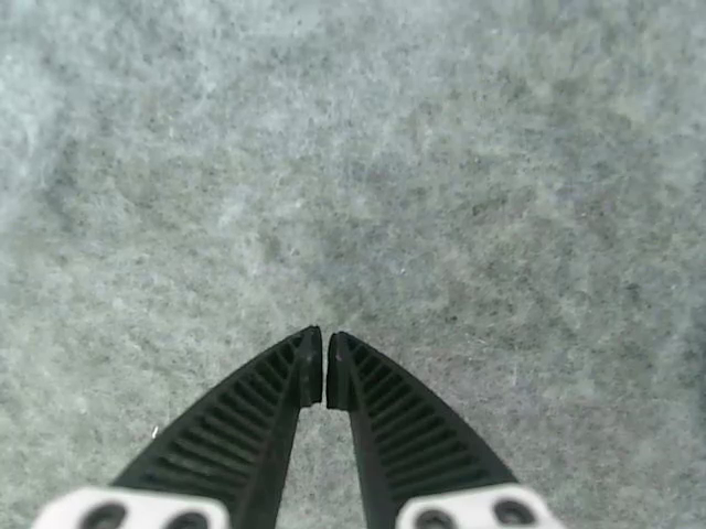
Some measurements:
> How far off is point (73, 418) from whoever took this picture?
13.5 cm
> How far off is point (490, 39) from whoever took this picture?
11.9 cm
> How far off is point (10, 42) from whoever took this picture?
11.7 cm
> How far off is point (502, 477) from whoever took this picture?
8.2 cm
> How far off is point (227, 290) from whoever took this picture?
13.0 cm
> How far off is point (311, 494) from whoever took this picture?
13.9 cm
